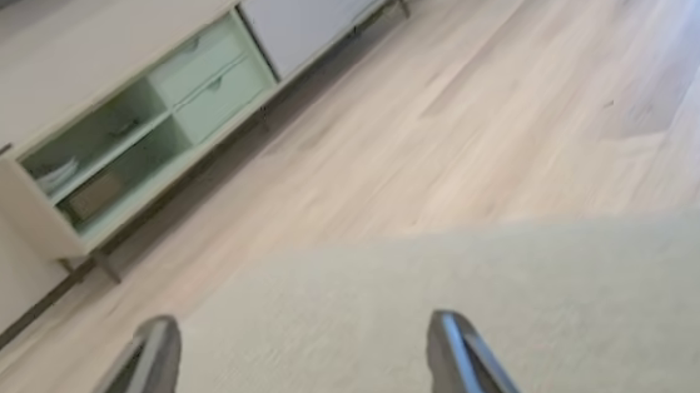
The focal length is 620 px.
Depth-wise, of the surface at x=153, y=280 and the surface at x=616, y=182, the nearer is the surface at x=616, y=182.
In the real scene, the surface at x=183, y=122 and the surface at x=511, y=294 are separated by 1.91 meters, point to point.
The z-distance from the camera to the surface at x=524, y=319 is 0.30 meters.
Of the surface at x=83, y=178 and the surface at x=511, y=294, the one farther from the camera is the surface at x=83, y=178.
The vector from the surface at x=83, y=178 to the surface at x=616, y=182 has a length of 1.51 meters.
